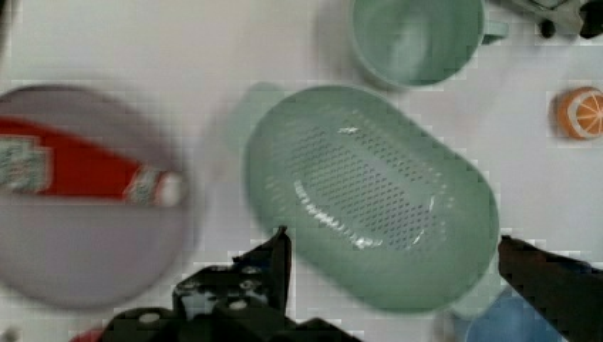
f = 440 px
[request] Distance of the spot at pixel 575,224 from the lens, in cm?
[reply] 48.8 centimeters
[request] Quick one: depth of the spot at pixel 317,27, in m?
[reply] 0.462 meters
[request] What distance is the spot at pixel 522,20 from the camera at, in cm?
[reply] 48.8 centimeters
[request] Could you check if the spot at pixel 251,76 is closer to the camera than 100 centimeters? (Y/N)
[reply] Y
